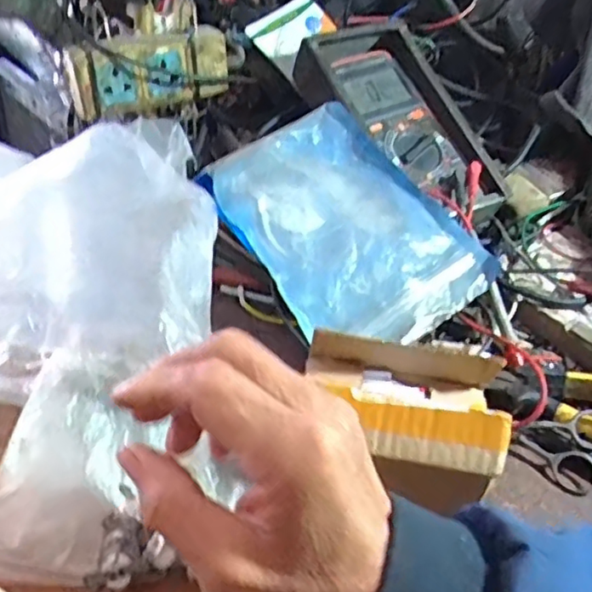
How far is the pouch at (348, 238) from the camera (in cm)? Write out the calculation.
Endpoints: (276, 130), (423, 336)
True span ≈ 19.1 cm
Span in pixels = √((423 − 276)² + (336 − 130)²) = 253 px
Focal length ≈ 630 px
Distance = focal length × true span / span in pixels = 630 × 19.1 / 253 = 47.6 cm
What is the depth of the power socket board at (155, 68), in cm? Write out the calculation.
Endpoints: (68, 83), (226, 57)
True span ≈ 13.7 cm
Span in pixels = √((226 − 68)² + (83 − 57)²) = 160 px
Distance = focal length × true span / span in pixels = 630 × 13.7 / 160 = 53.9 cm
